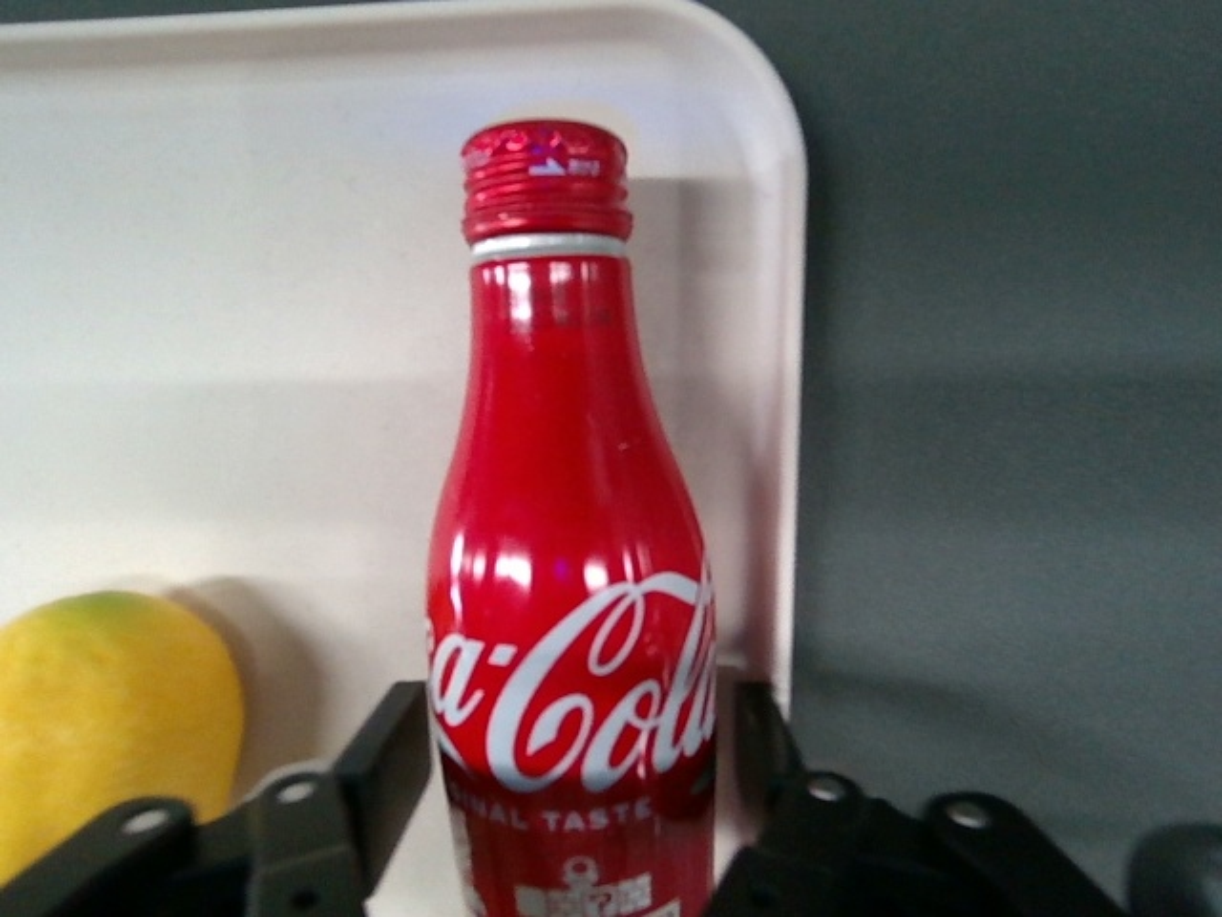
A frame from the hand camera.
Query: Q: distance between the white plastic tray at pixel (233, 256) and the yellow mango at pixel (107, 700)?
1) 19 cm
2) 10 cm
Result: 2
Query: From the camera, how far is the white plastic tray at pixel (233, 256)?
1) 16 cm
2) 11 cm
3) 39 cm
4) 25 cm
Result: 1
